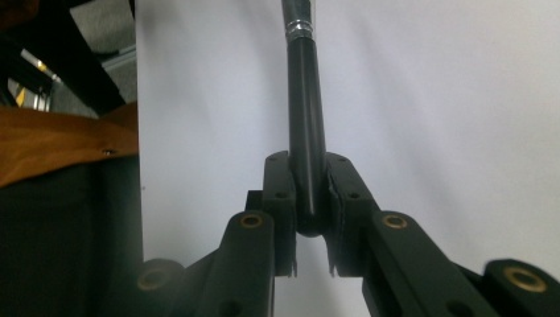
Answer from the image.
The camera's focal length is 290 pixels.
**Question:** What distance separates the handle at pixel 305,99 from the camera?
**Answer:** Its depth is about 0.115 m.

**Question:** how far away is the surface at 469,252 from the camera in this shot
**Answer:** The camera is 0.152 m from the surface at 469,252.

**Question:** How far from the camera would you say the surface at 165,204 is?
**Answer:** That's 0.199 m.

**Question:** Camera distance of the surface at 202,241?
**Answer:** Estimated at 0.184 m.

